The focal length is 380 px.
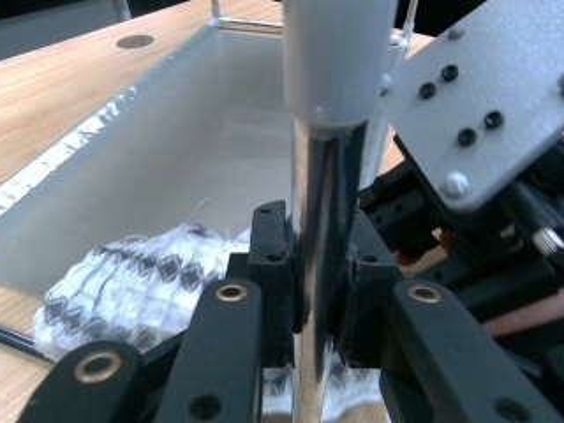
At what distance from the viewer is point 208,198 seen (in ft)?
0.917

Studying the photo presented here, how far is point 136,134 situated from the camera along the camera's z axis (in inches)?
13.44

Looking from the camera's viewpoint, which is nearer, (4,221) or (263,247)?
(263,247)

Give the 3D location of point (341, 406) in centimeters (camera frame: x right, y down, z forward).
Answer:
(2.6, 8.6, 16.9)

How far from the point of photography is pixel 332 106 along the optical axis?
57mm

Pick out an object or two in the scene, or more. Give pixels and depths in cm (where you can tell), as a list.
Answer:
- cloth (133,291)
- chrome corner post (325,219): 7.0 cm

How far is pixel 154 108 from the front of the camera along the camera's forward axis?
37.6 centimetres

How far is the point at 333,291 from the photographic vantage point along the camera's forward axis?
3.17 inches

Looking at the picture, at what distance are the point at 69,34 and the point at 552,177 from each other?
5.894 ft

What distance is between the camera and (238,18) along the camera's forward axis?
561mm

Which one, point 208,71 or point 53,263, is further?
point 208,71

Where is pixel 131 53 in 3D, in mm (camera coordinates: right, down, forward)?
(-193, -202, 477)

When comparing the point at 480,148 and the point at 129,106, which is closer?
the point at 480,148

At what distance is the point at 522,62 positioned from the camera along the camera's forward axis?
97 mm

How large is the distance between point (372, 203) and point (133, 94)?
12.72 inches

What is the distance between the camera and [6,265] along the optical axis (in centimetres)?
23.4

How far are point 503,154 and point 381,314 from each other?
4.9 centimetres

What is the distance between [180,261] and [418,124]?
0.354ft
